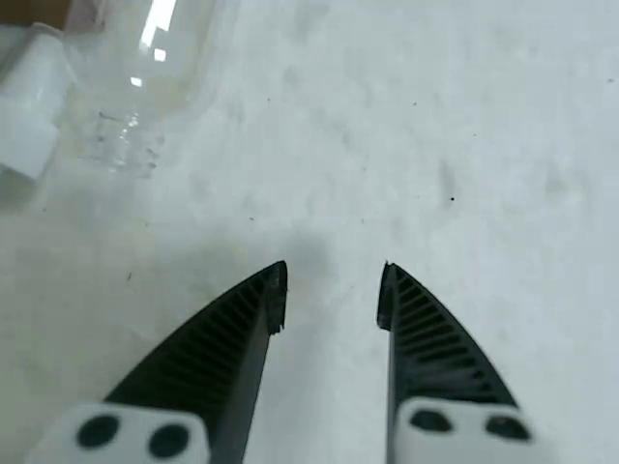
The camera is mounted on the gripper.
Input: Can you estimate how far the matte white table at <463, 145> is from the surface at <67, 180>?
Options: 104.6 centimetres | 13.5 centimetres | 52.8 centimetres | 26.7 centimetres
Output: 13.5 centimetres
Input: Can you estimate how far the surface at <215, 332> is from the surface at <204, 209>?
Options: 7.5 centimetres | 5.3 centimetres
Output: 5.3 centimetres
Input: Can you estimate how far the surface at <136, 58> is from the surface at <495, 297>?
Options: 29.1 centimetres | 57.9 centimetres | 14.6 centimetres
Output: 14.6 centimetres
